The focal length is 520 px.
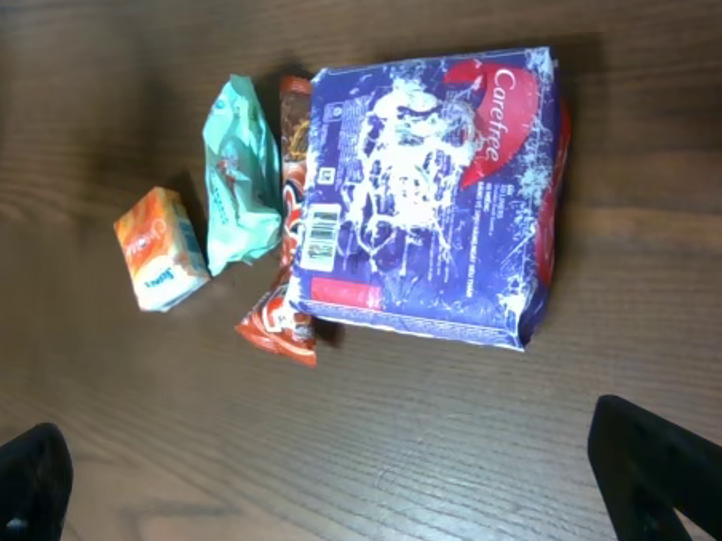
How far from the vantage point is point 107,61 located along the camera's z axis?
42.9 cm

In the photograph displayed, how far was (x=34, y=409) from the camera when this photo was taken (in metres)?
0.421

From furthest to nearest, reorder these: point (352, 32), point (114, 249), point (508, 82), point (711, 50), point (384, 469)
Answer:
1. point (114, 249)
2. point (352, 32)
3. point (384, 469)
4. point (711, 50)
5. point (508, 82)

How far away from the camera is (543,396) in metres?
0.256

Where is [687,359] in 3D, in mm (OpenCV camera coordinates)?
(139, 38, 235)

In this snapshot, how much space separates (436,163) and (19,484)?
19.0 centimetres

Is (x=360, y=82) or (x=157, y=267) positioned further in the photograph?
(x=157, y=267)

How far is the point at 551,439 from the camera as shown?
0.253m

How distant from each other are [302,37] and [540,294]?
0.759 ft

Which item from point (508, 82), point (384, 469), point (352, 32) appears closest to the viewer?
point (508, 82)

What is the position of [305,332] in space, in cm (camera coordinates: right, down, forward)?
(-3.0, 3.4, 28.2)

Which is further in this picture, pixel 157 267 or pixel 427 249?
pixel 157 267

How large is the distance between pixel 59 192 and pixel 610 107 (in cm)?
42.7

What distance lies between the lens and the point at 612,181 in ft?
0.835

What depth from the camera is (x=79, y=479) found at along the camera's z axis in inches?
15.26

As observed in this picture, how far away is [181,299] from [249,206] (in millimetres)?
96

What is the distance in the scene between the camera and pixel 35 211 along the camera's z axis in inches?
17.74

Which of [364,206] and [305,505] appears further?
[305,505]

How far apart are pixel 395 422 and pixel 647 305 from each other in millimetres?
135

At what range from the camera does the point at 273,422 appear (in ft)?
1.045

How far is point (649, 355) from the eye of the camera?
24.1cm

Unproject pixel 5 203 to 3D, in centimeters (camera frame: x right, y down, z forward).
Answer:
(-34.7, -6.6, 47.3)

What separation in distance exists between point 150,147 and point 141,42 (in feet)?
0.319
